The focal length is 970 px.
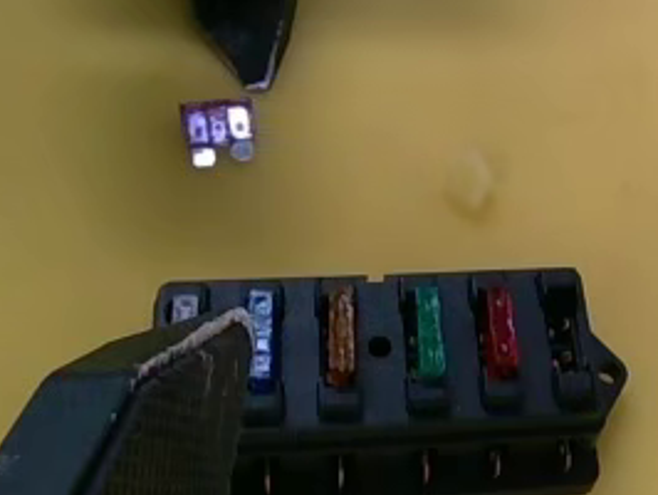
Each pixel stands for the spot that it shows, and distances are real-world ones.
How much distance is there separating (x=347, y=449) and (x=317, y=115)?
96 mm

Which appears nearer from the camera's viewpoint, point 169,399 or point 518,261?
point 169,399

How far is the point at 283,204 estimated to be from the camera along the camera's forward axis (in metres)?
0.241

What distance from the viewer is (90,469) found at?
0.229 ft

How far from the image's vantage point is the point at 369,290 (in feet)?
0.679

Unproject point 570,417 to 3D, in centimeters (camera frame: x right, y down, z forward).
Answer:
(4.9, 3.5, 19.3)

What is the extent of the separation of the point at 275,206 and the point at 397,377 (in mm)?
62

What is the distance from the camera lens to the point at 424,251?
0.234 m

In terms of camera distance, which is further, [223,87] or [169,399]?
[223,87]

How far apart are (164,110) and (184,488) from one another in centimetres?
18.3

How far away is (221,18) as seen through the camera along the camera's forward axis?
0.259m

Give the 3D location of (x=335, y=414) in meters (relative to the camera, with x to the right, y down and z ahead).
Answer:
(0.002, 0.033, 0.191)

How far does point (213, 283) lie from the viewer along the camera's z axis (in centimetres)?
20.9

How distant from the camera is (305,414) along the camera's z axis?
0.194m

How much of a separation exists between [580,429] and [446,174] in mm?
77

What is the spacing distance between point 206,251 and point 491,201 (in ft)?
0.228

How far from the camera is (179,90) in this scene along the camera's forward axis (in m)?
0.259

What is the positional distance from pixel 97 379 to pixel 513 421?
12.9 centimetres

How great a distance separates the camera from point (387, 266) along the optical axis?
23.2 centimetres

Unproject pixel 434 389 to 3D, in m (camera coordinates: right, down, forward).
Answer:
(0.021, 0.029, 0.193)
